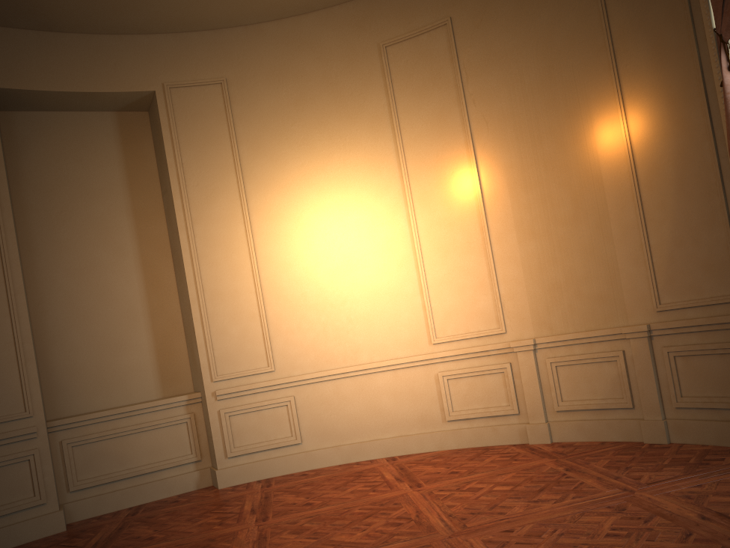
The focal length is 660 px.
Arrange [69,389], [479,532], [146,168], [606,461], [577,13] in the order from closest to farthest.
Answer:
1. [479,532]
2. [606,461]
3. [577,13]
4. [69,389]
5. [146,168]

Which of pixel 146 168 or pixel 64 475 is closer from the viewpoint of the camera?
pixel 64 475

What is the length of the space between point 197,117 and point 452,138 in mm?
2409

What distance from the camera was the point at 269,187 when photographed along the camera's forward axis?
21.0 feet

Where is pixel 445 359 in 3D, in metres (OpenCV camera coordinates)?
(0.73, 0.78, 5.95)

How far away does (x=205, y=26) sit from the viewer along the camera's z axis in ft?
21.2

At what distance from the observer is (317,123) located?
641cm

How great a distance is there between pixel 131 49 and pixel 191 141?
0.98 meters

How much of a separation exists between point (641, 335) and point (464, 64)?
2783 mm

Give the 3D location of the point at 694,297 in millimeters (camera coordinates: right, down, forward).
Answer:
(2282, 161, 4481)

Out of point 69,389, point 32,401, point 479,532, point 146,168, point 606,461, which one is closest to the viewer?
point 479,532

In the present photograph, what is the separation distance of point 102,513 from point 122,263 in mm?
2299

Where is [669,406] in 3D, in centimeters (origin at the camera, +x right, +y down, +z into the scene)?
(224, 97, 472)

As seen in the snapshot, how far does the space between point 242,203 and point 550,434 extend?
3.49 meters

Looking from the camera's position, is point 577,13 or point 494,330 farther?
point 494,330

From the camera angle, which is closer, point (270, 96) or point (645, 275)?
point (645, 275)

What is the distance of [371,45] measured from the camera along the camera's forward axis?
6.30 meters

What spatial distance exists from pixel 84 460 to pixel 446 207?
3.90 m

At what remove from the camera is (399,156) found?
615 cm

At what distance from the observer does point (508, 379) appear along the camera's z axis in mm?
5676

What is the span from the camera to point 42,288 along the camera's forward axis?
20.4ft

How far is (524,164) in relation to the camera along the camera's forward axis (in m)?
5.54

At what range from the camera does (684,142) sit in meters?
4.45
